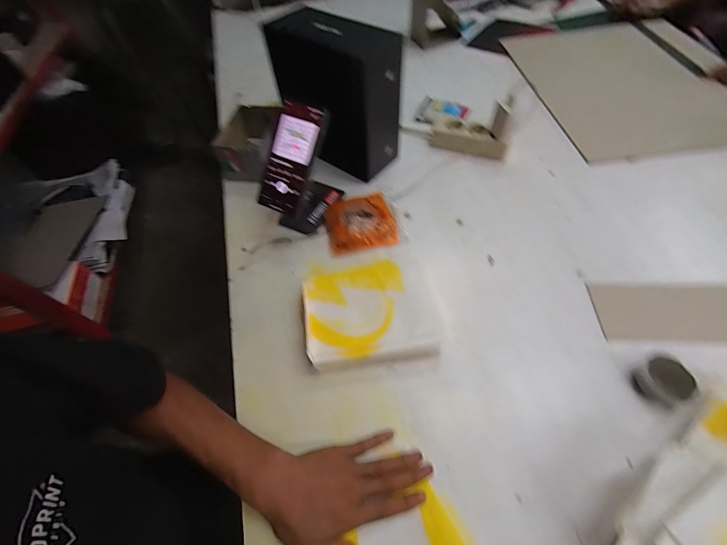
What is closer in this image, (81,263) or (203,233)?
(81,263)

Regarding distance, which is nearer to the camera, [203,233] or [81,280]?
[81,280]

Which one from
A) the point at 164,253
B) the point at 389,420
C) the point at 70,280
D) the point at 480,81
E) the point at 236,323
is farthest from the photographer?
the point at 164,253

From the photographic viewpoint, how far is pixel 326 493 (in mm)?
357

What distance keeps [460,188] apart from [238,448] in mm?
555

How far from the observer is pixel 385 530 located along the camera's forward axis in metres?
0.36

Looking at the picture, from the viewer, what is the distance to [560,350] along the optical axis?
47.2 cm

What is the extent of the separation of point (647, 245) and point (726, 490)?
1.289ft

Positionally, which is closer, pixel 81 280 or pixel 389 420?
pixel 389 420

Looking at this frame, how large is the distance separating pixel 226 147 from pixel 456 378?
58.8 cm

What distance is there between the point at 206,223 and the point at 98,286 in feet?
1.63

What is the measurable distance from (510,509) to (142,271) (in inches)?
62.45

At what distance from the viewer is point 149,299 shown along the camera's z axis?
57.51 inches

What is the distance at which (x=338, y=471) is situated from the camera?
0.38m

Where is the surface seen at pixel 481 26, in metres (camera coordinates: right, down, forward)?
(0.365, -0.765, 1.037)

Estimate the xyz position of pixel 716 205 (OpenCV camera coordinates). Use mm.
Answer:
(631, -121, 598)

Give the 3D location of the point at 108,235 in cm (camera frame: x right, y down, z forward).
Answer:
(-104.1, -15.3, 136.4)

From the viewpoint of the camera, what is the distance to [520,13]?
1.08 meters

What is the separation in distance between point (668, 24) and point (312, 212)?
4.000 ft

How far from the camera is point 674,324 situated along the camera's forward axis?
1.563 ft

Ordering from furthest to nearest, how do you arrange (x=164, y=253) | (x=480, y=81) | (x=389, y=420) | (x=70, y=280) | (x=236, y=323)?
(x=164, y=253) → (x=70, y=280) → (x=480, y=81) → (x=236, y=323) → (x=389, y=420)

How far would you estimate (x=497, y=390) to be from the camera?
1.452ft

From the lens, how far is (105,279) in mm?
1384
